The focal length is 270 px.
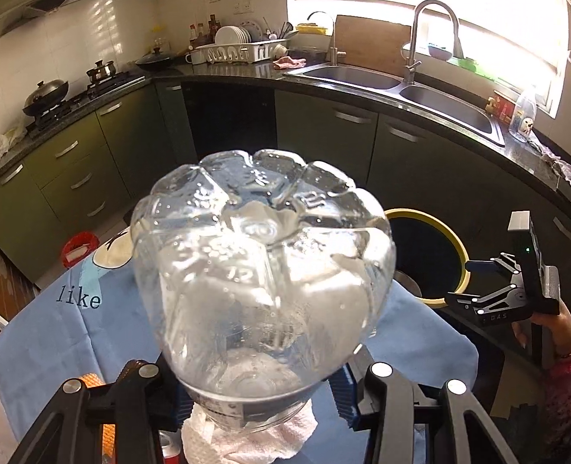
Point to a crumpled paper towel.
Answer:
(246, 455)

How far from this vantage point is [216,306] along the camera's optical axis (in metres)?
0.058

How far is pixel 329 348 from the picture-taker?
6.2 cm

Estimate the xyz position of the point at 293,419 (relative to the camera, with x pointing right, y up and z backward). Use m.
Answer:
(0.011, -0.173, -0.204)

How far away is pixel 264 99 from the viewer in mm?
940

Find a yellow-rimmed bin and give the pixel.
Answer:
(443, 238)

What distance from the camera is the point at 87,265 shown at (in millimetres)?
348

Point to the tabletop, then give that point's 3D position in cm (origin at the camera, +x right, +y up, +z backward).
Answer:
(47,338), at (-36.6, -15.7, -26.2)

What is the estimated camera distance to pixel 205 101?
112.9 cm

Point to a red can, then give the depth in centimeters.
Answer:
[170,463], 15.2 centimeters

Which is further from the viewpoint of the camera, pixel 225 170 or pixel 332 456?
pixel 332 456

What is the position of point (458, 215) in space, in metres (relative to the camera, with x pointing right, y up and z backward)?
(0.561, 0.065, -0.731)

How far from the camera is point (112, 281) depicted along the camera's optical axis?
347 mm

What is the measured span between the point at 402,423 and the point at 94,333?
40.0cm

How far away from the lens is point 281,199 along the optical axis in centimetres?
8.0

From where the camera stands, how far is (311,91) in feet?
2.635

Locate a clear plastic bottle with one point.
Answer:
(263,281)

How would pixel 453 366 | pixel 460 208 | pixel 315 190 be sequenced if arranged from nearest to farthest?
1. pixel 315 190
2. pixel 453 366
3. pixel 460 208

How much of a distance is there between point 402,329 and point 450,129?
1.921ft

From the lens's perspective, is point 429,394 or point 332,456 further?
point 332,456

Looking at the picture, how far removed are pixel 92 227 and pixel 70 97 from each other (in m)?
0.941

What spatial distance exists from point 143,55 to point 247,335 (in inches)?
87.49
